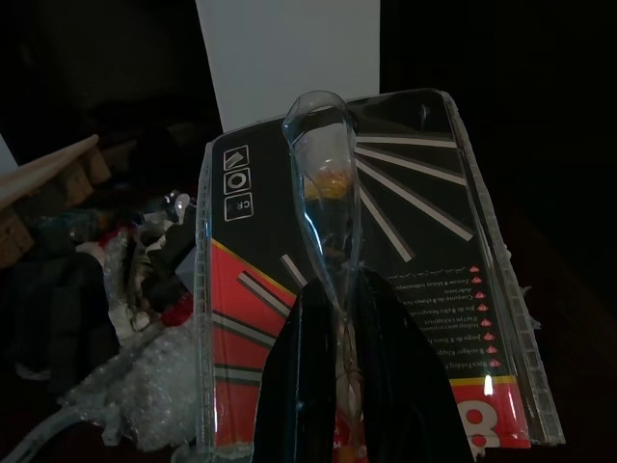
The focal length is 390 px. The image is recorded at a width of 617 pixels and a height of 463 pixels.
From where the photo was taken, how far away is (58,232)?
16.07 inches

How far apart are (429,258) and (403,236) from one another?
0.40 inches

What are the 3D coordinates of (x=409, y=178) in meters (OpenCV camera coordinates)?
(0.034, -0.016, 0.132)

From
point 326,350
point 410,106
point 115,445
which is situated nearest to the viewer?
point 326,350

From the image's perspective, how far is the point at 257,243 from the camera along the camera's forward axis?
0.427ft

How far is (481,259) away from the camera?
4.52 inches

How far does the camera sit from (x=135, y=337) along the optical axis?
274 mm

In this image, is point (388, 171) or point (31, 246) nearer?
point (388, 171)

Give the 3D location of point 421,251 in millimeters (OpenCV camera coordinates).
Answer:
(35, 7, 120)

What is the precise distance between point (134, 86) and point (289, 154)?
2.671 feet

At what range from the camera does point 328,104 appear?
0.468ft

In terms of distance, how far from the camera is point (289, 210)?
13.3 centimetres

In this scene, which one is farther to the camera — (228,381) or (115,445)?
(115,445)

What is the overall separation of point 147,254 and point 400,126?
0.252 m

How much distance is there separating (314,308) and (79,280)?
278 mm

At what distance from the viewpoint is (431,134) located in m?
0.140

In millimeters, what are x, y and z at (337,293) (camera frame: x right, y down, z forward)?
(9, 19, 110)

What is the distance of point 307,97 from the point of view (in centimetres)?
14.9

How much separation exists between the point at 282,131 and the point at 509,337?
104mm

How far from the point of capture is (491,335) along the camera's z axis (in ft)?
0.347

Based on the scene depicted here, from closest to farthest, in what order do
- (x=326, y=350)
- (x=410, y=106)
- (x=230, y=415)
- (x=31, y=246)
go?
(x=326, y=350)
(x=230, y=415)
(x=410, y=106)
(x=31, y=246)

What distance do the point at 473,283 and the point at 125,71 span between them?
88.8cm

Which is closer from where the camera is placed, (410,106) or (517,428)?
(517,428)
